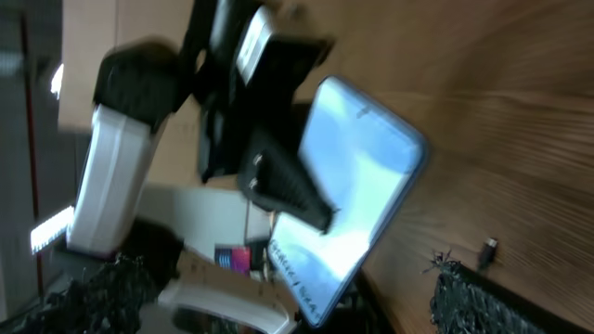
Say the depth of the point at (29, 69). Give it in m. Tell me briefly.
About 2.722 m from the camera.
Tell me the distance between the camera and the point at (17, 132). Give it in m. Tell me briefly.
Looks like 2.687 m.
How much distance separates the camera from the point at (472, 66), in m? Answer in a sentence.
It's roughly 0.339 m from the lens.
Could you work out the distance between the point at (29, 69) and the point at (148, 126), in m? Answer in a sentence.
It's about 3.449 m.
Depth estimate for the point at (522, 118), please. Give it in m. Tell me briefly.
Approximately 0.270 m.
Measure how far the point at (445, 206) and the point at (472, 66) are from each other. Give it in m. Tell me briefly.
0.165 m
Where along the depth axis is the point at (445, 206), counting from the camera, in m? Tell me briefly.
Approximately 0.362 m.
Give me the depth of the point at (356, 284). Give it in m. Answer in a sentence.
It's 0.573 m away.
